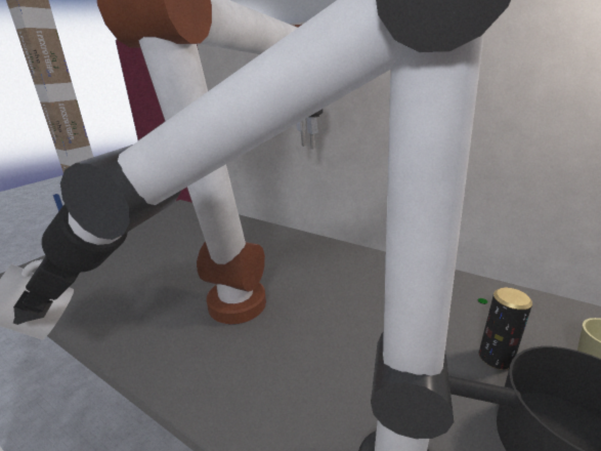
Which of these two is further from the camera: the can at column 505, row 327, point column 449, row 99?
The can at column 505, row 327.
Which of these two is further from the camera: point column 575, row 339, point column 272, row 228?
Point column 272, row 228.
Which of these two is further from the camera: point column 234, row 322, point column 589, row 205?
Point column 589, row 205.
